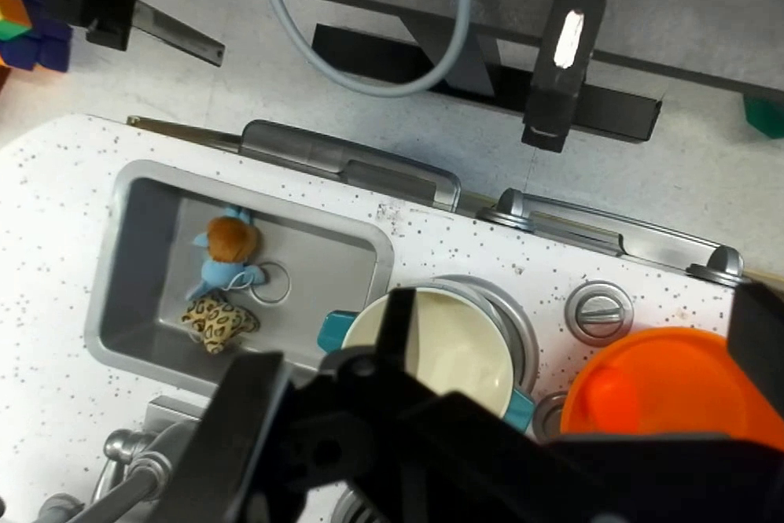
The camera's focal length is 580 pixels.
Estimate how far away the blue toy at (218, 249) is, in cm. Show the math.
Real size ≈ 6.6 cm
Edges: (212, 220), (227, 289)
Size in the image = √((227 − 212)² + (289 − 220)²) = 71 px
Depth = focal length × real size ÷ size in the image = 580 × 6.6 ÷ 71 = 53.9 cm
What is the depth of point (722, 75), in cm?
22.6
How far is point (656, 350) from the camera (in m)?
0.441
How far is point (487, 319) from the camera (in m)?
0.406
